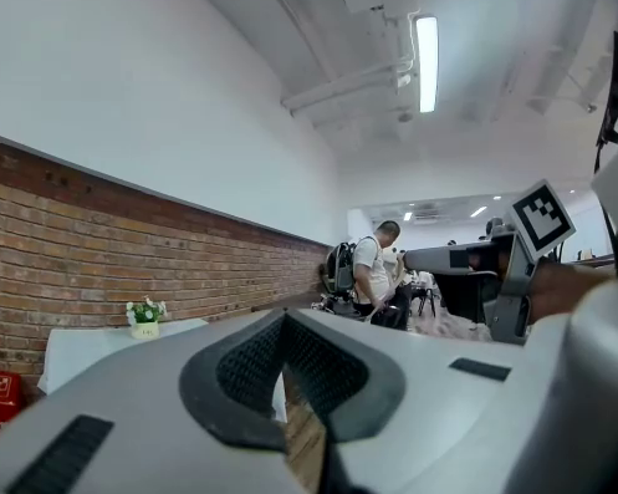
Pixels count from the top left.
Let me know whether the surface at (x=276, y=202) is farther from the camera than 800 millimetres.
Yes.

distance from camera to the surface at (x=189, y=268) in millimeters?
Roughly 967 millimetres.

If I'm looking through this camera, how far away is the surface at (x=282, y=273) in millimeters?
Roughly 1890 millimetres.

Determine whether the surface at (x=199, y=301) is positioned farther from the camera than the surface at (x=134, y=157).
Yes.

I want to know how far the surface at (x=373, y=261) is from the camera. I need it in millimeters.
Roughly 1434 millimetres.

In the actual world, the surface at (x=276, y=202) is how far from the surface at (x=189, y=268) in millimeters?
Roughly 877 millimetres.

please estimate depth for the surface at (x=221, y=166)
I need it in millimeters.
Roughly 985 millimetres.

